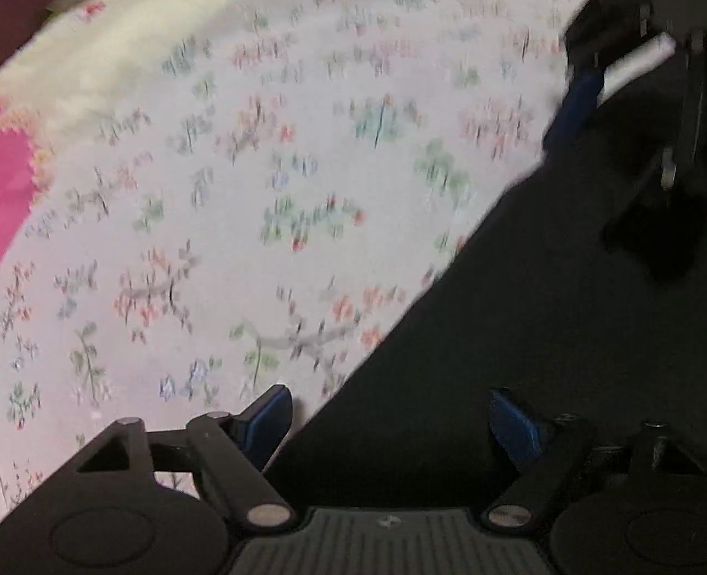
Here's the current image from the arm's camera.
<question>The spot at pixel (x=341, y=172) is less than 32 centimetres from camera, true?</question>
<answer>yes</answer>
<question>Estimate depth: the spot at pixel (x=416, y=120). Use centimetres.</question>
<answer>22.5 centimetres</answer>
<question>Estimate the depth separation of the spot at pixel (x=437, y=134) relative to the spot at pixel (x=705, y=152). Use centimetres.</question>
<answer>11.1 centimetres</answer>
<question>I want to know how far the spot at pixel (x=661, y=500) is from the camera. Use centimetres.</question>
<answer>5.0 centimetres</answer>
